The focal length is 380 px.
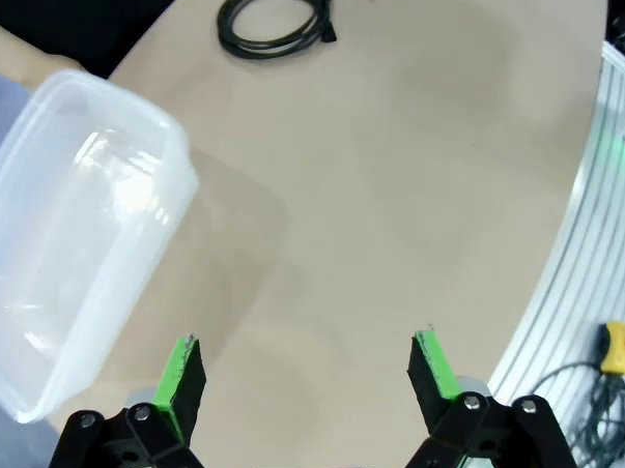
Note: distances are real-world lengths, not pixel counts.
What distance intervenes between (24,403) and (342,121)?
45.1 cm

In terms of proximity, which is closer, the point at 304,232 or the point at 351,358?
the point at 351,358

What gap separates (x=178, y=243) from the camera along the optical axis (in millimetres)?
389

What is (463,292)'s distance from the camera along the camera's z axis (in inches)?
14.49

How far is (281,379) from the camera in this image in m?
0.361

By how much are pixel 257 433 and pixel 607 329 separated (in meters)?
0.544

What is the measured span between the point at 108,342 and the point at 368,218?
306 millimetres

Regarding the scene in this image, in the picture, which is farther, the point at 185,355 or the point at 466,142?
the point at 466,142

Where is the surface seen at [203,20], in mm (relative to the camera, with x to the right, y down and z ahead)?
(-148, -293, 442)

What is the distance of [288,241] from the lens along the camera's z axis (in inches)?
15.14

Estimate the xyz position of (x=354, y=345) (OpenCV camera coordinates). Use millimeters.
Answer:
(43, 111, 364)

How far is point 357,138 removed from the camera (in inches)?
15.80

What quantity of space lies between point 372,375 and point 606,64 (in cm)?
80.3

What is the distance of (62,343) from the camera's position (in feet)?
1.202

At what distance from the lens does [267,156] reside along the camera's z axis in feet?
1.317

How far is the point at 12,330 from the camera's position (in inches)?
14.34

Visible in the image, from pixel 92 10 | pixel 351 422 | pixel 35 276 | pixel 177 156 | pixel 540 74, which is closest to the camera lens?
pixel 177 156

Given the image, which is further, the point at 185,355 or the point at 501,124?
the point at 501,124

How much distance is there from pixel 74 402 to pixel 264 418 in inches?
9.50

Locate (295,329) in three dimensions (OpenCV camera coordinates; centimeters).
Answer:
(-1.7, 9.6, 36.9)

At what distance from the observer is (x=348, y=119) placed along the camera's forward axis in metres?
0.406

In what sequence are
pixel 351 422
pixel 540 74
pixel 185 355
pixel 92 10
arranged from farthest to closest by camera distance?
pixel 92 10 > pixel 540 74 > pixel 351 422 > pixel 185 355

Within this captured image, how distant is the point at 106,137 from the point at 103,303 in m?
0.228
